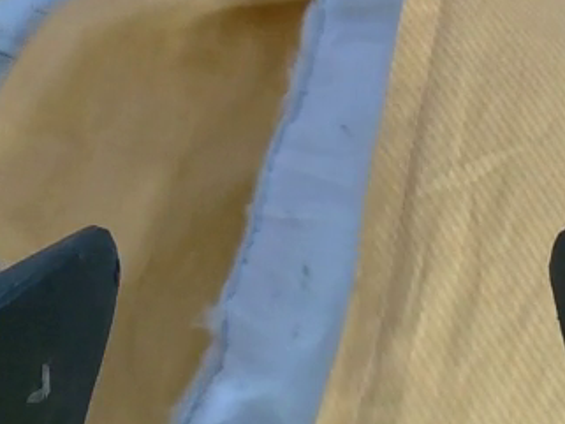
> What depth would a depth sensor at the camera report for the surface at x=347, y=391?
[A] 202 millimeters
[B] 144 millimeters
[A] 202 millimeters
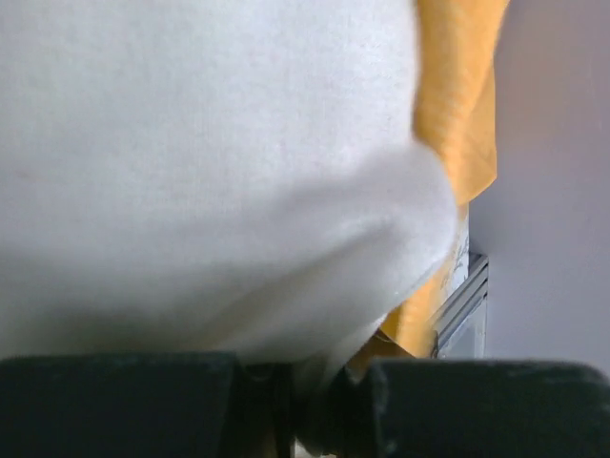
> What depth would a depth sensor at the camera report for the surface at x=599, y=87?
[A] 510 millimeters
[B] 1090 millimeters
[A] 510 millimeters
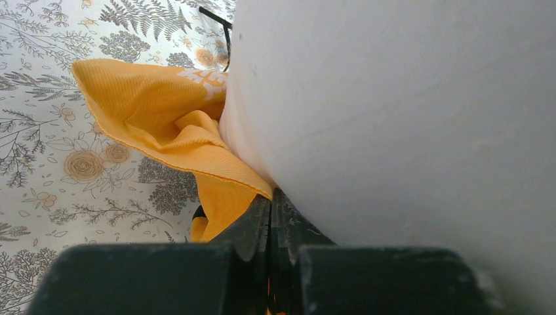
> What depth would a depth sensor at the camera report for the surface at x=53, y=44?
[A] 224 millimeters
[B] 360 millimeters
[B] 360 millimeters
